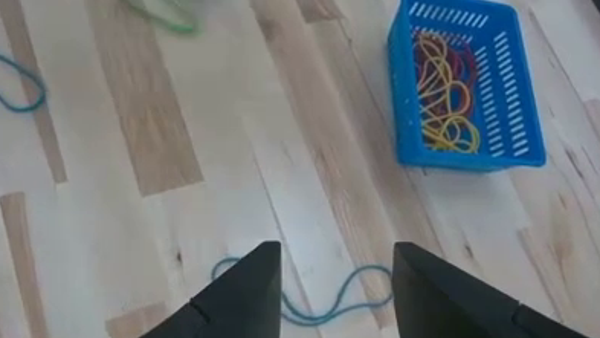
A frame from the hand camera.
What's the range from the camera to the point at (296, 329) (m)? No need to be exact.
0.35 metres
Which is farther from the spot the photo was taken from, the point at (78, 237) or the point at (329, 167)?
the point at (329, 167)
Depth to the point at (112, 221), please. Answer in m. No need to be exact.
0.34 metres
